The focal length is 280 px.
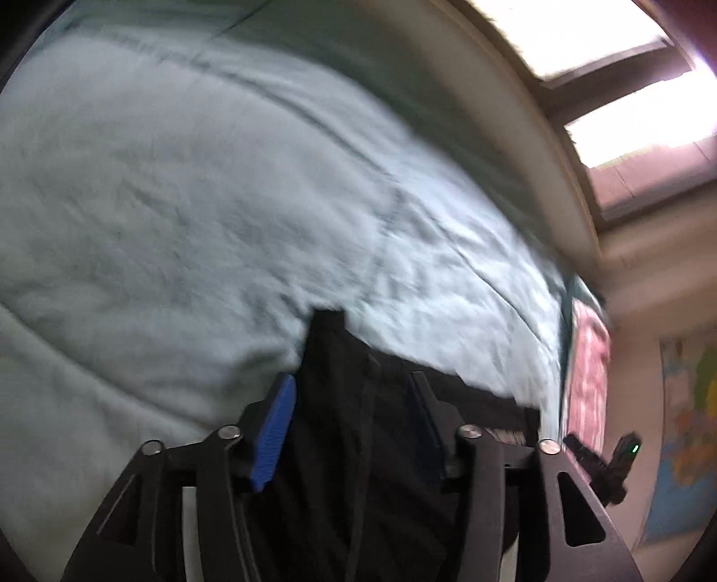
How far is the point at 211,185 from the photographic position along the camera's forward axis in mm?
205

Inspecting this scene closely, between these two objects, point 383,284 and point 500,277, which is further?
point 500,277

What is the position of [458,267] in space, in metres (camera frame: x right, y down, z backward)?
(0.172, -0.062, -0.425)

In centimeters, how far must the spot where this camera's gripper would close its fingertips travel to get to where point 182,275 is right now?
15.1

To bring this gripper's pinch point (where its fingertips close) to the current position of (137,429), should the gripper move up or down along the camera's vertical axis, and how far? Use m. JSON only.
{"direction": "down", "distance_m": 0.054}

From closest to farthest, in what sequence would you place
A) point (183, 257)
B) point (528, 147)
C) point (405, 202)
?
point (183, 257) → point (405, 202) → point (528, 147)

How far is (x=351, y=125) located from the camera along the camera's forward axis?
0.332m

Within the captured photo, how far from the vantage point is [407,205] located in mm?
371

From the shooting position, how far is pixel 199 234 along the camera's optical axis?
194 mm

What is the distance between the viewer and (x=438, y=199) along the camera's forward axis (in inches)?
16.71

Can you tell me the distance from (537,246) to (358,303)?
674 mm

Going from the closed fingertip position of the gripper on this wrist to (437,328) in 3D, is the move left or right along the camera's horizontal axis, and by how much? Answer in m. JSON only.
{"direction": "right", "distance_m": 0.115}

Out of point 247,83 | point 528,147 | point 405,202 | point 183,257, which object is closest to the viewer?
point 183,257

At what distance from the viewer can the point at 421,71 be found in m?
0.393

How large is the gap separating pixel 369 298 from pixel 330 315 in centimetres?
6.3

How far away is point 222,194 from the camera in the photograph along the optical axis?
8.31 inches

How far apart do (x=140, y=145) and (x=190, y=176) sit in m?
0.069

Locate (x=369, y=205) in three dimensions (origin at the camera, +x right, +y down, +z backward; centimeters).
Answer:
(2.0, -12.2, -32.3)

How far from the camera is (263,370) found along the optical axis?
21.0 cm

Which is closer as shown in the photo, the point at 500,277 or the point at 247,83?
the point at 247,83

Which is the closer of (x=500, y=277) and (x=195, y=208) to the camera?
(x=195, y=208)

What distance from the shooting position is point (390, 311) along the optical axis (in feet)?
1.040

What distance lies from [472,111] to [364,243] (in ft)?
1.540

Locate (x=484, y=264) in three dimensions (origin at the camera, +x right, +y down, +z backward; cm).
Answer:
(25.1, -7.7, -48.2)

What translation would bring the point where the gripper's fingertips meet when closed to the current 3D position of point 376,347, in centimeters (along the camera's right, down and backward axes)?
(2.5, 1.0, -16.2)

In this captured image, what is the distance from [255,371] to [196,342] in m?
0.052

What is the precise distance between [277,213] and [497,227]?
1.652 feet
